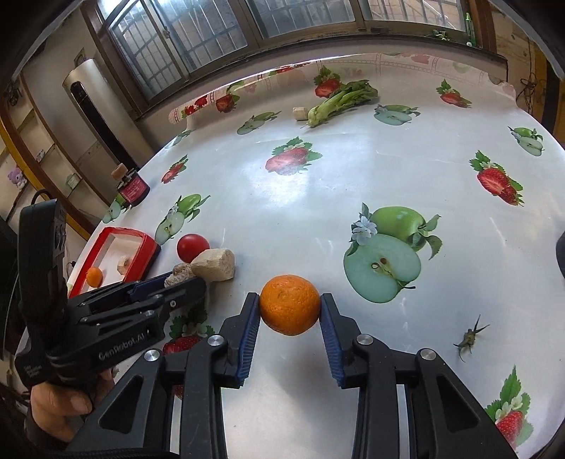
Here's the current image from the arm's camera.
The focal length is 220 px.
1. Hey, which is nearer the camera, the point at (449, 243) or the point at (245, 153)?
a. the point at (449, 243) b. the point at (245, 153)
a
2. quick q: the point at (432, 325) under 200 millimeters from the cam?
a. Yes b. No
a
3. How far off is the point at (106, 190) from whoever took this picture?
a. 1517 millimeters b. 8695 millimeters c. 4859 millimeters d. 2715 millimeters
a
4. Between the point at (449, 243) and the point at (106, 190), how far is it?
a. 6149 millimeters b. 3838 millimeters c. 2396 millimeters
c
